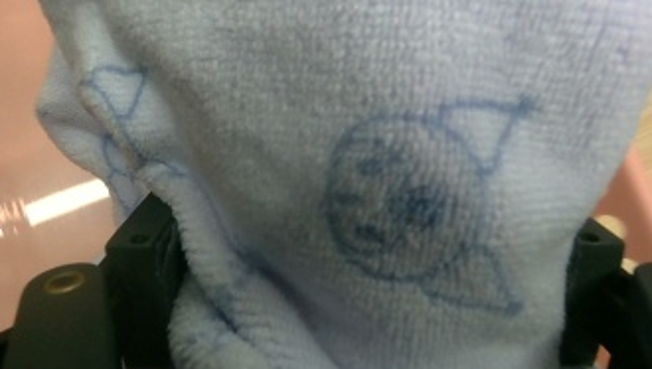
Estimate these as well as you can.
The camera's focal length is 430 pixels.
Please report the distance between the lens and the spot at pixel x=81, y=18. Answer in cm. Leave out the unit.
7.2
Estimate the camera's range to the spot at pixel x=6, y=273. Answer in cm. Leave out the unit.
14.8
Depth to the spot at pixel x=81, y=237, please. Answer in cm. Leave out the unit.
15.7
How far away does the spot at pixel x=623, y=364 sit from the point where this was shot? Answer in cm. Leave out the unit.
7.1
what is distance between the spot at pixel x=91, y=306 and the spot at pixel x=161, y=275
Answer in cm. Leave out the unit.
1.3
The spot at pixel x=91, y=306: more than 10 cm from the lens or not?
no
